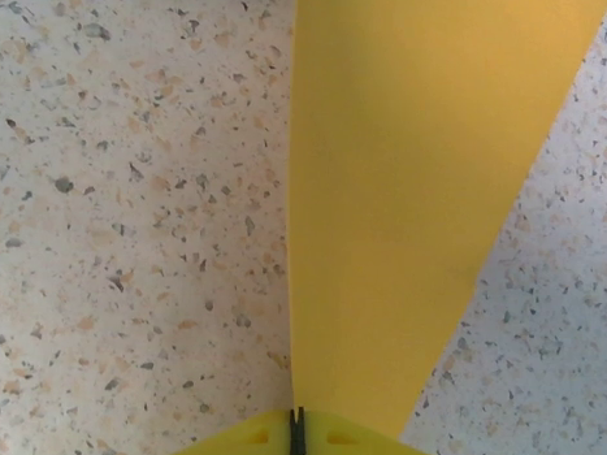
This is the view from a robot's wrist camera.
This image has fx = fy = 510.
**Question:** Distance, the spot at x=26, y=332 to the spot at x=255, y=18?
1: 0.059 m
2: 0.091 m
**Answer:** 2

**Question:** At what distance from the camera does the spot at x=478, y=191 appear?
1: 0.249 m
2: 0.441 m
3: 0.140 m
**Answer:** 3

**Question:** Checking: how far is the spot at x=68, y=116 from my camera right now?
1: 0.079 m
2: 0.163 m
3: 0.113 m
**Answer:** 3

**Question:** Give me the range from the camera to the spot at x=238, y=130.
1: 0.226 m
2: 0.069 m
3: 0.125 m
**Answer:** 3

